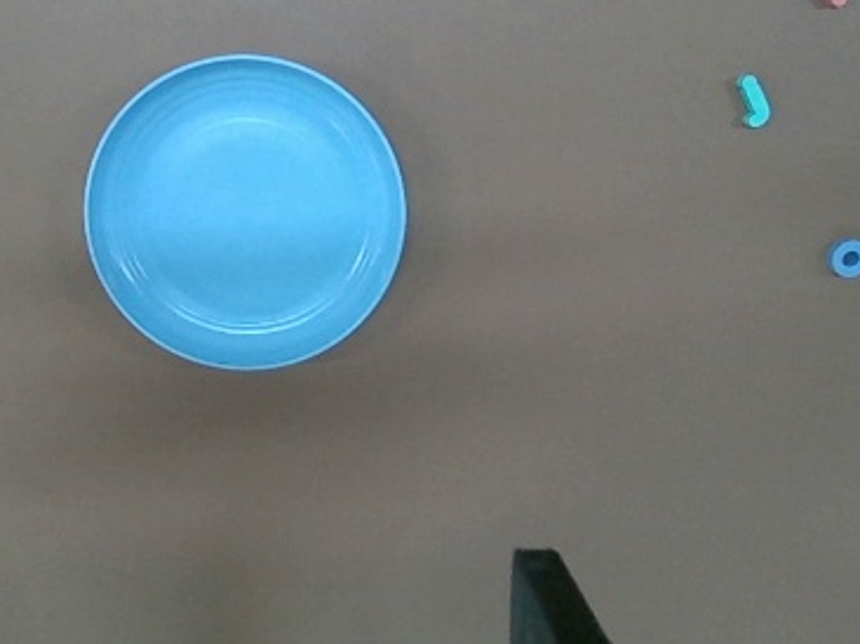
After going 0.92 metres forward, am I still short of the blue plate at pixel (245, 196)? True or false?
False
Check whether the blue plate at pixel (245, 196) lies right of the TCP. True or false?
False
